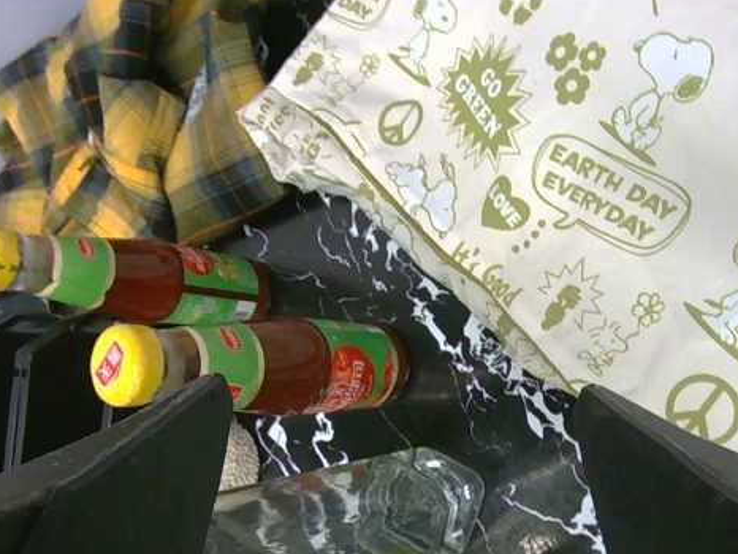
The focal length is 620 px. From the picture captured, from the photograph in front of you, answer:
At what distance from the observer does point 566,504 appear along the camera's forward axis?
0.33 m

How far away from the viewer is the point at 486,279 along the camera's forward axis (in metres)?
0.33

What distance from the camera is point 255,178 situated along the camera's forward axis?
442 millimetres

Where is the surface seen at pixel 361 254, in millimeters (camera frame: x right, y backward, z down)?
(-4, -423, -15)

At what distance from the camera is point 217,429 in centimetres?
14.2

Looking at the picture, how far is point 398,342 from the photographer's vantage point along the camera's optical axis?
387mm

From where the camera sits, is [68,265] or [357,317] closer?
[68,265]

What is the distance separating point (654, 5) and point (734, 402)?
178mm

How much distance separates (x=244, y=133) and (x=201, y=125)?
0.113 feet

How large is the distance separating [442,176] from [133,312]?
20.2 centimetres

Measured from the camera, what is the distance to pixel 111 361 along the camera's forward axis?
24.9 cm

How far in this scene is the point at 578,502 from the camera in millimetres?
321

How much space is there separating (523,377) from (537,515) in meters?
0.08

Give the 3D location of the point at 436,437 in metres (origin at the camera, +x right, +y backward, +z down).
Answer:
(0.041, -0.375, 0.099)

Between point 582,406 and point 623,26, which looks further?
point 623,26

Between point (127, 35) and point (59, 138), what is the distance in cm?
13.8

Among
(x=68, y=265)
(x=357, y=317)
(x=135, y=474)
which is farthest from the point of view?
(x=357, y=317)

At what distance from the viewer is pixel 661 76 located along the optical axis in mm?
273

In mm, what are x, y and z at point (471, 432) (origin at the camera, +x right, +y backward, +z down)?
(61, -362, 93)

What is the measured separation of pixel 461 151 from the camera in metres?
0.34

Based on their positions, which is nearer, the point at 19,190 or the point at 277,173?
the point at 277,173

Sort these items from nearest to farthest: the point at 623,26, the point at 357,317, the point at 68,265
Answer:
1. the point at 623,26
2. the point at 68,265
3. the point at 357,317

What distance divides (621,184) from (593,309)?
0.195 feet
